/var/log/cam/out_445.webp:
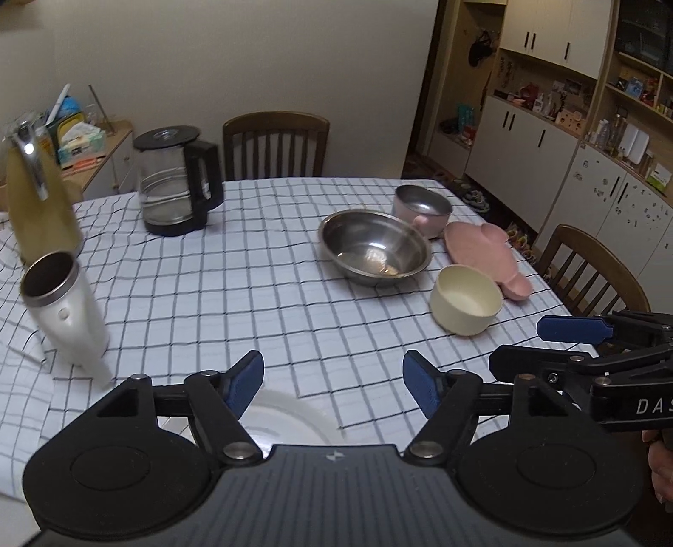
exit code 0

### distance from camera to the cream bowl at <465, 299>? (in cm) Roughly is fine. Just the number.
50

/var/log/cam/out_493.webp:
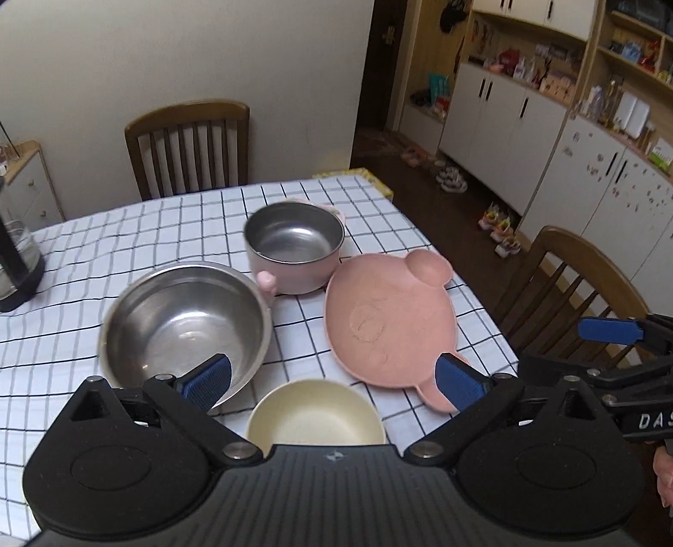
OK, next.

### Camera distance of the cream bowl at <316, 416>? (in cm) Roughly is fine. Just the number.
29

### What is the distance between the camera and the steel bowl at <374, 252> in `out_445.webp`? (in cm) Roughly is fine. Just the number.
57

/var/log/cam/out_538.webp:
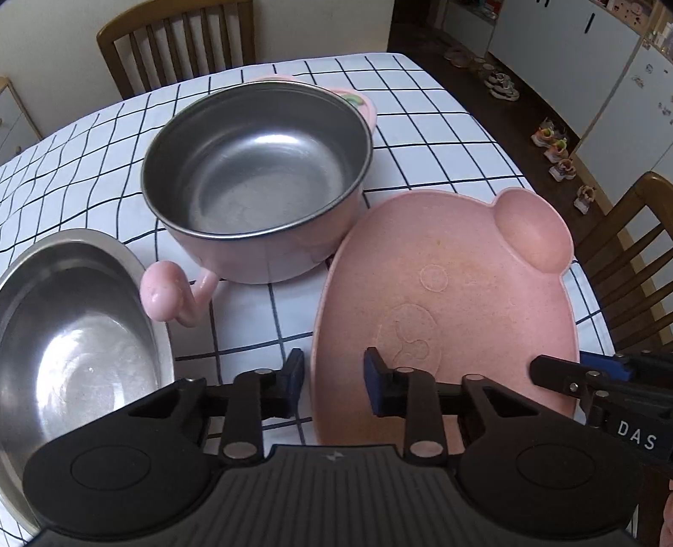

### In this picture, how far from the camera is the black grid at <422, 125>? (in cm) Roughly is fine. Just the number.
27

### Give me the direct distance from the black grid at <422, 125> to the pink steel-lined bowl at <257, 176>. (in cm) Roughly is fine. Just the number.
17

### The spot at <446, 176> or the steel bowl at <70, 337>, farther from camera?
spot at <446, 176>

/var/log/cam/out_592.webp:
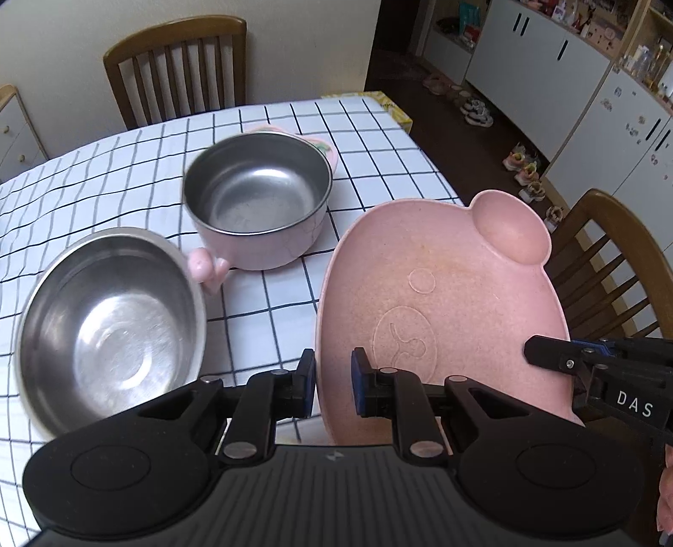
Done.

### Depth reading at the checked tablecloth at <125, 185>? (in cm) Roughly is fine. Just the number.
32

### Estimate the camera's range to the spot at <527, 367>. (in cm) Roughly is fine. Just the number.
17

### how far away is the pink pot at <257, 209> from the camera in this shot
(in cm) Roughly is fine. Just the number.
28

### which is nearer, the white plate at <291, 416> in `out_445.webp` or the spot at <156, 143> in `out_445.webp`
white plate at <291, 416> in `out_445.webp`

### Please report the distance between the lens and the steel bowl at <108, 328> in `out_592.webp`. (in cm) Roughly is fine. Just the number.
23

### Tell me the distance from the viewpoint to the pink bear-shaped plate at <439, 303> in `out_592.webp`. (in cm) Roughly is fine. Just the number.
19

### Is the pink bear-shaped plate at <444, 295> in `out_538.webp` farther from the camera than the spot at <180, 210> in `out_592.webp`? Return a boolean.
False

